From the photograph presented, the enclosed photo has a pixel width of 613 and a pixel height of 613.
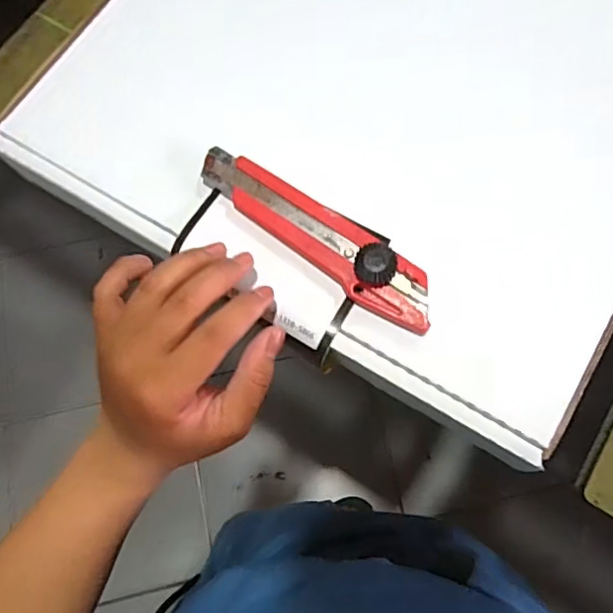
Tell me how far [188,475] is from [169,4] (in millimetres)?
1017

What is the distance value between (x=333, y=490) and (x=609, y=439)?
3.218 feet

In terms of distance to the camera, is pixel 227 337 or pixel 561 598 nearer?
pixel 227 337

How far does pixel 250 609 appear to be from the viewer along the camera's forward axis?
0.32 m

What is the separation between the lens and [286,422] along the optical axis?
4.257 feet

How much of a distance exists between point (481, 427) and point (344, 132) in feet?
0.98

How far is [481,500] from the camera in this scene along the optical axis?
1.20 meters

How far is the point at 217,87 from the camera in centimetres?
44.4

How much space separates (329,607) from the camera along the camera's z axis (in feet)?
0.93

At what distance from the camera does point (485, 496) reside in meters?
1.20

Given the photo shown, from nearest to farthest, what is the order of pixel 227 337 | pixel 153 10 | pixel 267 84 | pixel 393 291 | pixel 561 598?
pixel 227 337 → pixel 393 291 → pixel 153 10 → pixel 267 84 → pixel 561 598

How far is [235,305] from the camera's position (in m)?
0.27

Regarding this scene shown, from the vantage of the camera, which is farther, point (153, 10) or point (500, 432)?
point (153, 10)

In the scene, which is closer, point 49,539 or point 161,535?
point 49,539

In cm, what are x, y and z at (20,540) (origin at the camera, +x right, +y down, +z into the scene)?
(-13.6, 11.2, 27.4)

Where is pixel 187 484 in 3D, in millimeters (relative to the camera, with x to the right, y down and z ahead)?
(-253, 380, 1214)

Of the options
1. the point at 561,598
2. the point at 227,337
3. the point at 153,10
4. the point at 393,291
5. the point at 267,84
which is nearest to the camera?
the point at 227,337

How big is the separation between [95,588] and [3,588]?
4.4 cm

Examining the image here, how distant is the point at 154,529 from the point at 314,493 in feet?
1.12

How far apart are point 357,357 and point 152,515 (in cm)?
104.0

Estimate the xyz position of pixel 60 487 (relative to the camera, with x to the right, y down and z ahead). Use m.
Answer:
(-0.122, 0.090, 0.285)

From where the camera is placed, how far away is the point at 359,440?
3.992 ft

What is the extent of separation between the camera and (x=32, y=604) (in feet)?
0.87
